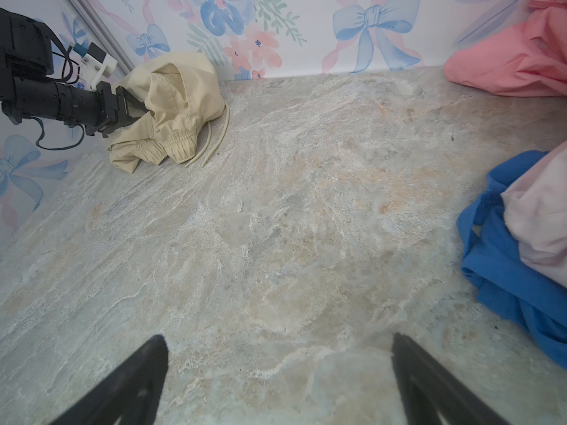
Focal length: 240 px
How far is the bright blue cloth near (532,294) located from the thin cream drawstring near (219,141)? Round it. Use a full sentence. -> The bright blue cloth near (532,294) and the thin cream drawstring near (219,141) are 48cm apart.
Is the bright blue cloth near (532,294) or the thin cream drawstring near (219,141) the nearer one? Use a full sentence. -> Of the bright blue cloth near (532,294) and the thin cream drawstring near (219,141), the camera is closer to the bright blue cloth.
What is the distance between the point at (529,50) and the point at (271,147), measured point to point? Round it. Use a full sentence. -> The estimated distance from the point at (271,147) to the point at (529,50) is 36cm.
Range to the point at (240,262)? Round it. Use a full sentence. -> The depth of the point at (240,262) is 33cm.
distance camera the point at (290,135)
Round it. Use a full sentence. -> In this image, the depth of the point at (290,135) is roughly 44cm.
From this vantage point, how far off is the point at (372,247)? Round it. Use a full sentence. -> In this image, the depth of the point at (372,247) is roughly 29cm.
